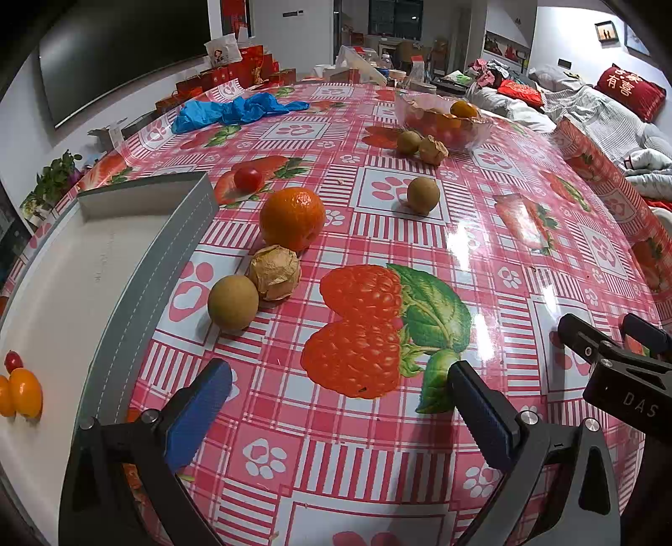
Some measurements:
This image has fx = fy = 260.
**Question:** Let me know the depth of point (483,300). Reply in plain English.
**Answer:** Close to 13.6 centimeters.

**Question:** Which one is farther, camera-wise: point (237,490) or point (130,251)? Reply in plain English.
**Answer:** Point (130,251) is the more distant one.

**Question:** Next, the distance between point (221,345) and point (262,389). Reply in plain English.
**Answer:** I'd say 3.2 centimeters.

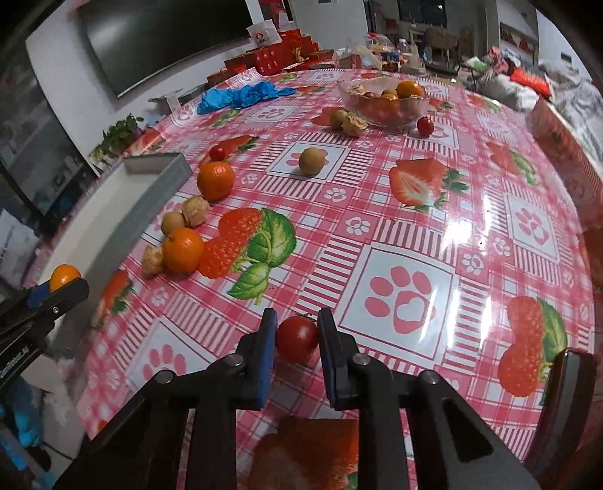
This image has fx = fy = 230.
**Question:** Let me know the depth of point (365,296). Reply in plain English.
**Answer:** Close to 14.2 centimeters.

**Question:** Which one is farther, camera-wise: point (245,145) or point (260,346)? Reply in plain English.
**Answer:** Point (245,145) is the more distant one.

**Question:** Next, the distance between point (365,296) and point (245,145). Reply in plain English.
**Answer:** I'd say 25.3 centimeters.

